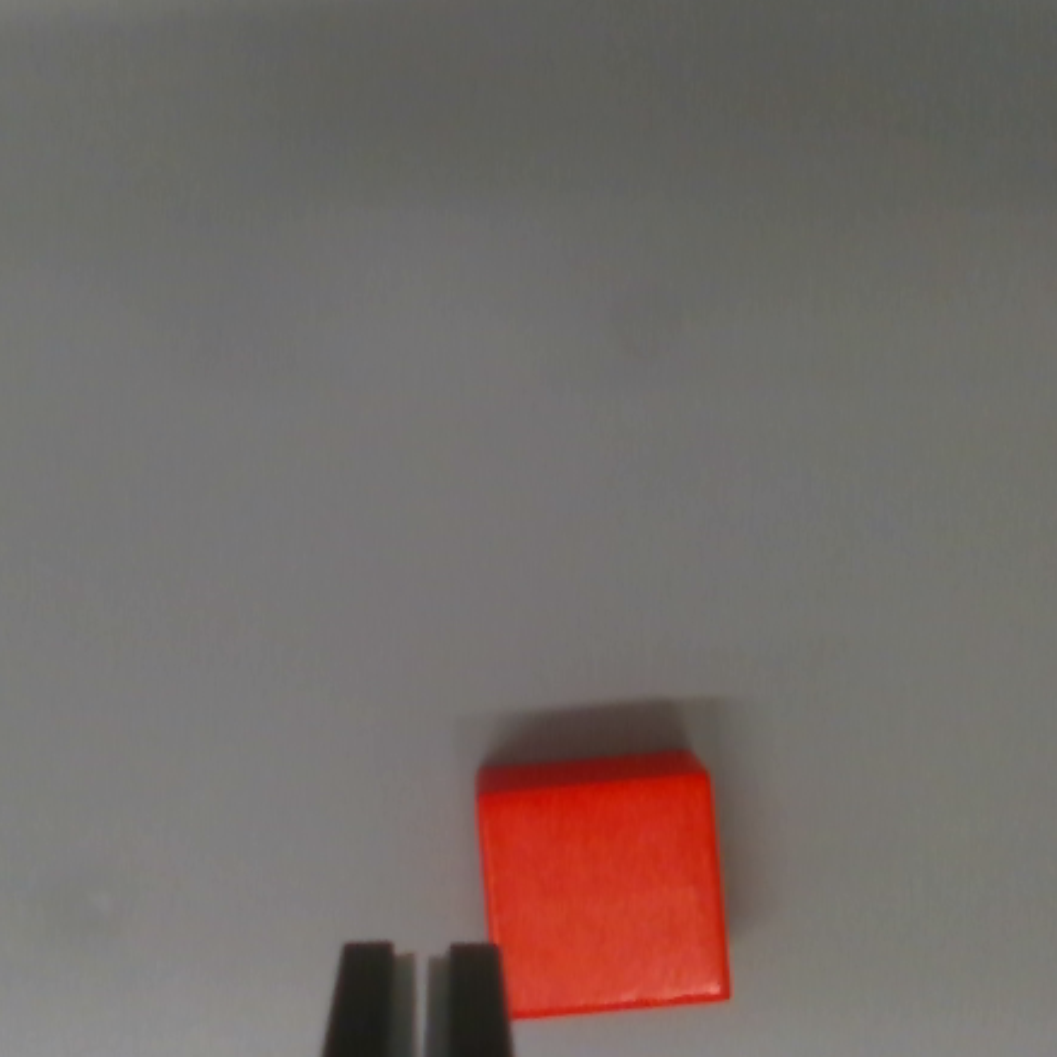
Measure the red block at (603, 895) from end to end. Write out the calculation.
Physical size ≈ 4.6 cm
Endpoints: (591, 761), (613, 1007)
Apparent size = √((613 − 591)² + (1007 − 761)²) = 247 px
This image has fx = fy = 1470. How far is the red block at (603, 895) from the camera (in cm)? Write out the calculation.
Depth = focal length × physical size ÷ apparent size = 1470 × 4.6 ÷ 247 = 27.4 cm
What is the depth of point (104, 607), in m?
0.299
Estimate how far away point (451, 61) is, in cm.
29.1
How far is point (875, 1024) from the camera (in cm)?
30.2
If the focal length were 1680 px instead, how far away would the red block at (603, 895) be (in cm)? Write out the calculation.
Depth = focal length × physical size ÷ apparent size = 1680 × 4.6 ÷ 247 = 31.3 cm
